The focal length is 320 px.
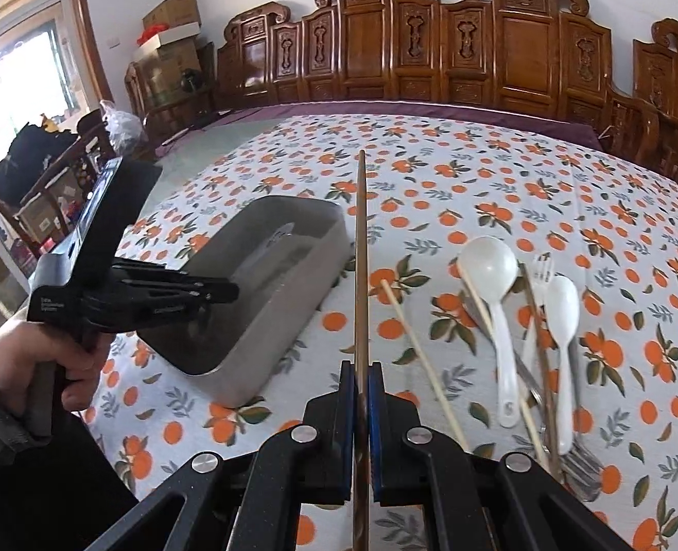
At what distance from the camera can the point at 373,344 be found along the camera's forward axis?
9.75 inches

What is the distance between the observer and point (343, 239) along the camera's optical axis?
0.30 meters

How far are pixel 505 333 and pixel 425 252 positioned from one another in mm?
131

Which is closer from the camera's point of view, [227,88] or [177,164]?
[177,164]

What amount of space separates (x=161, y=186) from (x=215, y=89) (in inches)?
60.39

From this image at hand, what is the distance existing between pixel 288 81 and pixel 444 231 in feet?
5.12

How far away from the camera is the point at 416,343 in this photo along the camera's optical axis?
0.778ft

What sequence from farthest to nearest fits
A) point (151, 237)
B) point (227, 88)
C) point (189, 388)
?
point (227, 88) → point (151, 237) → point (189, 388)

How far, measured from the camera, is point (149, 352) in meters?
0.28

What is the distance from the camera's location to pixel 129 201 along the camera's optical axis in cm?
15.5

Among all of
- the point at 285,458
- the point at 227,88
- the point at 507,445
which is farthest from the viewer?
the point at 227,88

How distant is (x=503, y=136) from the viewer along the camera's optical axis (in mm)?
525

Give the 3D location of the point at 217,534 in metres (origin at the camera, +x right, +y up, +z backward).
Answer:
(-0.029, -0.058, -0.050)

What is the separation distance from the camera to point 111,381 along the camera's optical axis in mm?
263

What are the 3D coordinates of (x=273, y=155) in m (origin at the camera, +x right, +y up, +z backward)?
(-0.134, 0.242, -0.602)

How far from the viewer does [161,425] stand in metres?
0.22

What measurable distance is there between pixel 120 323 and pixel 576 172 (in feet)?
2.01

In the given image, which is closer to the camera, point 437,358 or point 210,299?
point 437,358

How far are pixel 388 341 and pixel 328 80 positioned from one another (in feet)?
4.92

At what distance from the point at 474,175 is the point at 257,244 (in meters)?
0.32

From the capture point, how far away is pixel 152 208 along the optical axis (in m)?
0.56

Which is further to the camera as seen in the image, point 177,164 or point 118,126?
point 118,126

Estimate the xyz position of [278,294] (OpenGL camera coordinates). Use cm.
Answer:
(-4.4, -1.4, -23.1)
